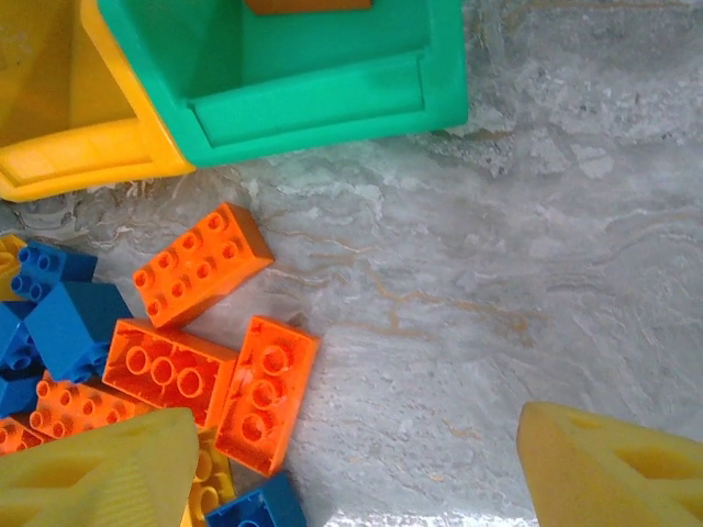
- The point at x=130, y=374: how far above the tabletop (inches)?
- 0.7 inches.
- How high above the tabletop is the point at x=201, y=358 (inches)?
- 0.6 inches.
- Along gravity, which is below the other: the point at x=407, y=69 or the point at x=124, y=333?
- The point at x=124, y=333.
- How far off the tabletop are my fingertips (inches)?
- 3.6 inches.
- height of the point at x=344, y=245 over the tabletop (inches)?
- 0.0 inches.
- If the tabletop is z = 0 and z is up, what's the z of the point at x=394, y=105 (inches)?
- 1.4 inches.
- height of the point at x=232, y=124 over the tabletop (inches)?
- 1.6 inches.
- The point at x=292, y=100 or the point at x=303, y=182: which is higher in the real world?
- The point at x=292, y=100.
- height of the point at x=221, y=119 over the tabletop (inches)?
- 1.7 inches.
